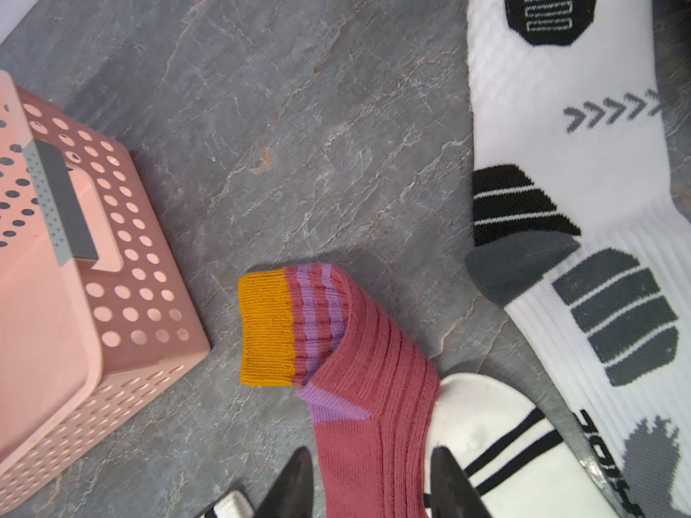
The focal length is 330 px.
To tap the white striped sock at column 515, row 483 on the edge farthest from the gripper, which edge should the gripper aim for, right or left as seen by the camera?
right

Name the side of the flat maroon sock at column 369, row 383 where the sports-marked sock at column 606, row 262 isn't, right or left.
left

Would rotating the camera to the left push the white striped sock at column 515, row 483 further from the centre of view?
yes

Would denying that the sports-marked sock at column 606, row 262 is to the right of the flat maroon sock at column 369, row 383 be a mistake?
yes

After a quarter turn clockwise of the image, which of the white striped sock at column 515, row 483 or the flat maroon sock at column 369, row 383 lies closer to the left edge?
the white striped sock

